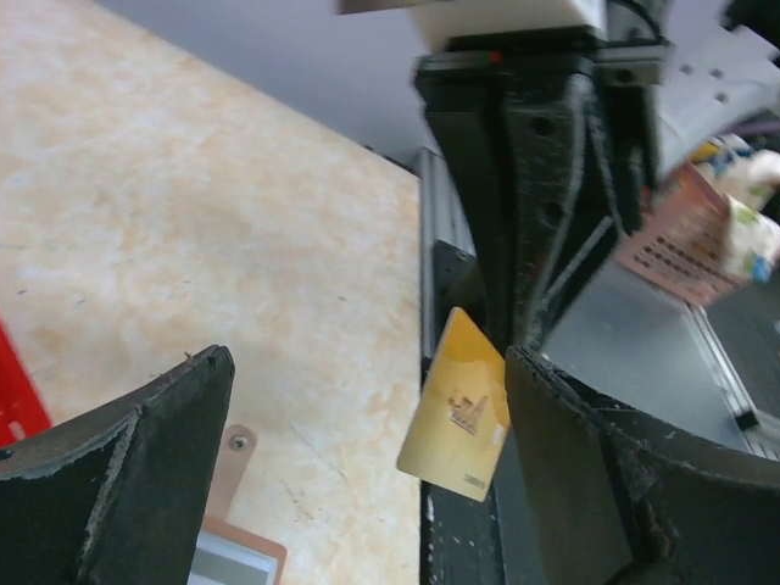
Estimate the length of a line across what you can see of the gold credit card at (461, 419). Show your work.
Actual size ≈ 5.4 cm
Edge pixels: (438, 485), (489, 343)
Size in the image = √((489 - 438)² + (485 - 343)²) = 151 px
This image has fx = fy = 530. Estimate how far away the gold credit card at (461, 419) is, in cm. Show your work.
Depth = focal length · actual size / size in the image = 530 · 5.4 / 151 = 19.0 cm
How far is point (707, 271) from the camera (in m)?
0.839
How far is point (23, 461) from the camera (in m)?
0.072
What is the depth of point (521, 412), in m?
0.133
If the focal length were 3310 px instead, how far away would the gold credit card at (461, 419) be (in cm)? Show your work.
Depth = focal length · actual size / size in the image = 3310 · 5.4 / 151 = 118.4 cm
